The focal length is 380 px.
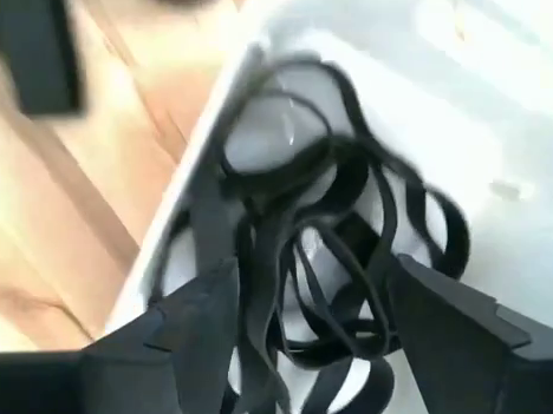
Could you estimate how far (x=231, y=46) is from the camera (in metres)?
0.155

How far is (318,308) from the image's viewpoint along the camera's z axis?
0.560ft

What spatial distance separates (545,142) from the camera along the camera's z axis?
181 millimetres

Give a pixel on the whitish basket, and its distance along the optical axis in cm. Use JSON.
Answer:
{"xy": [512, 136], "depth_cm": 17.9}

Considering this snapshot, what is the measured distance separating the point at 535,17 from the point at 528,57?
0.017m

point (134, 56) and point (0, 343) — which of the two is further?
point (0, 343)

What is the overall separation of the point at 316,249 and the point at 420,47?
3.89 inches

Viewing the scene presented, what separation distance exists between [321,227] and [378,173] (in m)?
0.033

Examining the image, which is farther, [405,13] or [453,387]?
[405,13]

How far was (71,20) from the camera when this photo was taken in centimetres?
14.5

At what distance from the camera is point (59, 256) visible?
0.561ft

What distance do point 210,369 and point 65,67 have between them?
12.3 cm

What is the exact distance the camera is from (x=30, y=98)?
14.1 cm

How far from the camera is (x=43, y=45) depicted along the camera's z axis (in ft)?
0.448

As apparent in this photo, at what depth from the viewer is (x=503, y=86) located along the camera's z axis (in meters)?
0.172

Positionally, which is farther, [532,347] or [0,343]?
[0,343]

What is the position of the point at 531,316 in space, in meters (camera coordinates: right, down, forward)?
(0.141, 0.061, 0.208)

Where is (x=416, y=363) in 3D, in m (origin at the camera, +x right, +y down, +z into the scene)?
(0.032, 0.036, 0.087)
